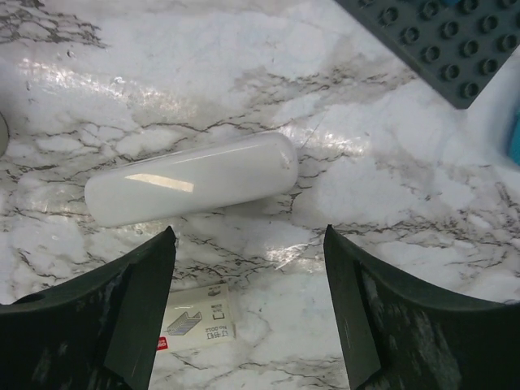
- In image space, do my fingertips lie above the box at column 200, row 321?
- Yes.
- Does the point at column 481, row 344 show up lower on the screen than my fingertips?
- Yes.
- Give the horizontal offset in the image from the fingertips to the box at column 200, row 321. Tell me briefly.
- 3.2 cm to the left, more or less.
